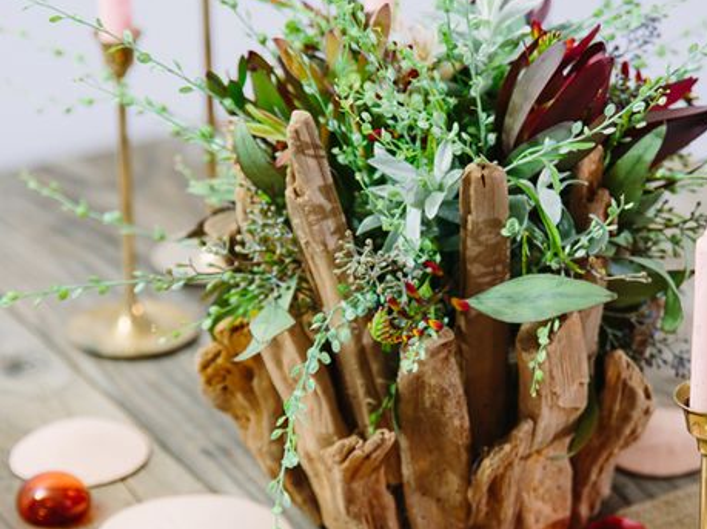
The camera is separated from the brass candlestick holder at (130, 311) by 1.61 meters.
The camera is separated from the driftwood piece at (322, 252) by 1.24 meters.
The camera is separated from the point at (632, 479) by 1.41 meters.
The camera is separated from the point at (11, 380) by 1.55 meters.
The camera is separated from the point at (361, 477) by 1.27 meters.
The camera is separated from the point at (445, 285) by 1.26 meters.
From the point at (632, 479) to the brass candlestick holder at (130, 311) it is 0.39 meters.
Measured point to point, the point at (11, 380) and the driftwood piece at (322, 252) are 0.38 meters apart.
